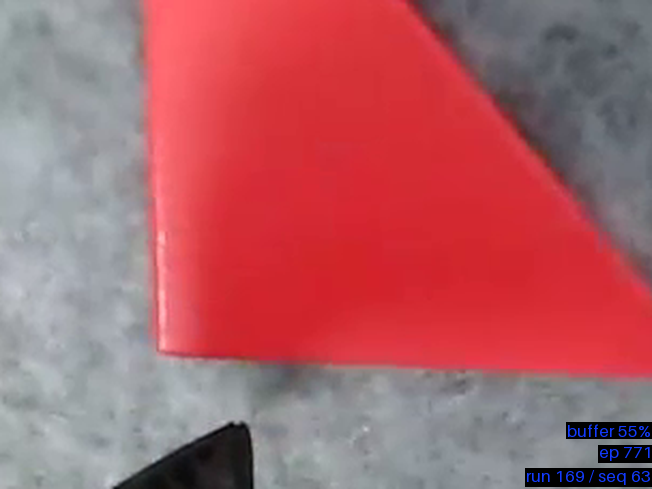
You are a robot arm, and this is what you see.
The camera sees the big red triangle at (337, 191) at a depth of 11 cm.
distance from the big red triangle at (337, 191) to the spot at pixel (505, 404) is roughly 4 cm
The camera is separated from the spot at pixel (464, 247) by 11 cm.
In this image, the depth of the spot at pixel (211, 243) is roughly 11 cm.
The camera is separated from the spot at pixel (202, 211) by 11 cm.
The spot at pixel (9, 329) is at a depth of 13 cm.
